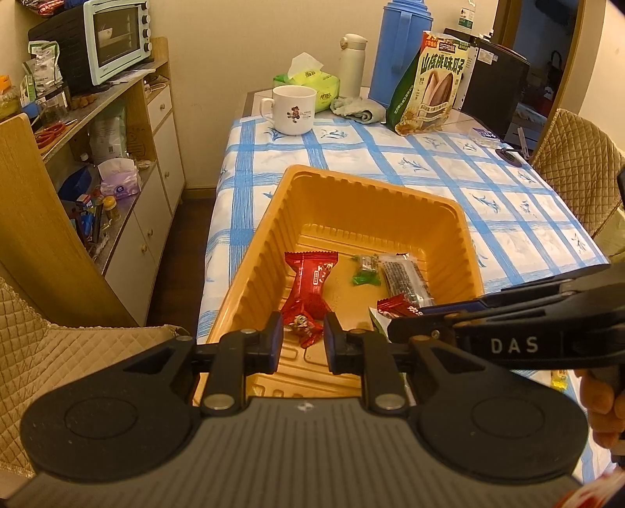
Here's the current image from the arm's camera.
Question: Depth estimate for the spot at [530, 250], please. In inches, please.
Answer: Roughly 14.4in

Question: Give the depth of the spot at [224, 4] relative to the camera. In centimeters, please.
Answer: Roughly 82.4cm

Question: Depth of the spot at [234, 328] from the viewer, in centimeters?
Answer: Roughly 19.4cm

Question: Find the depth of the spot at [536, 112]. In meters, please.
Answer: Roughly 2.834m

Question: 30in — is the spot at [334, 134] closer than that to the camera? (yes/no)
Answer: Yes

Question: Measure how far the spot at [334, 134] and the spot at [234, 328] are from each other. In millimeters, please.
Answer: Roughly 461mm

